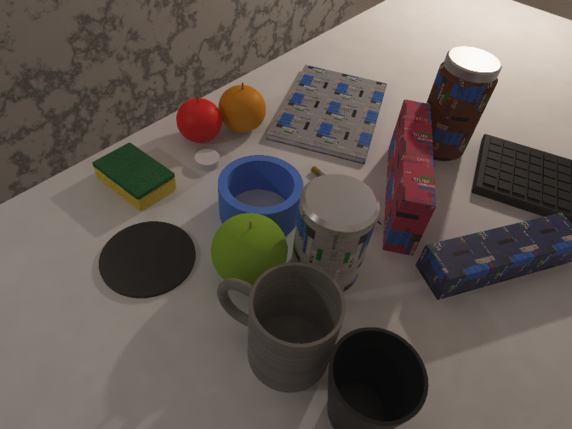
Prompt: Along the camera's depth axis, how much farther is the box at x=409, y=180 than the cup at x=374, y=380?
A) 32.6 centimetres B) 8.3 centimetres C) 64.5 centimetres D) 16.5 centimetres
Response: B

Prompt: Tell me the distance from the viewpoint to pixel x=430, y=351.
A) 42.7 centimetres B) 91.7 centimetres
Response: A

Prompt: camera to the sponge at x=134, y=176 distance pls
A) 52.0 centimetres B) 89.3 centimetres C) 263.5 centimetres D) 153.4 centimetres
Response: A

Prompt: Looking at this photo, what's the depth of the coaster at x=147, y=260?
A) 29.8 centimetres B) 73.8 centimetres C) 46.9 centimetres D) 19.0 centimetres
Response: C

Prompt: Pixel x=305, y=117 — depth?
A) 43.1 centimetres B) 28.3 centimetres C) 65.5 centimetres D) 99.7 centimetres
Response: C

